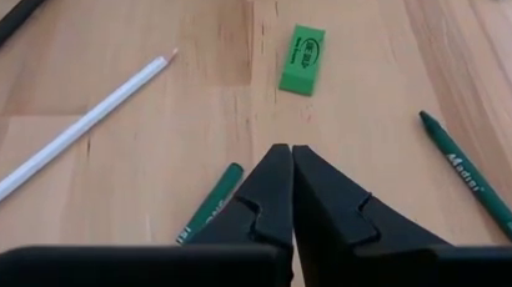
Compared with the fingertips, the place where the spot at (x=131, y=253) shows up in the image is lower.
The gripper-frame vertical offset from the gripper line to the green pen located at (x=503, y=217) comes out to 7cm down.
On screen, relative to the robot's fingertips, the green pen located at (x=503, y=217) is lower.
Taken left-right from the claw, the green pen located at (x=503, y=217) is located 11cm to the right.
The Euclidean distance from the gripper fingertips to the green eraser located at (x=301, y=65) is 14cm.
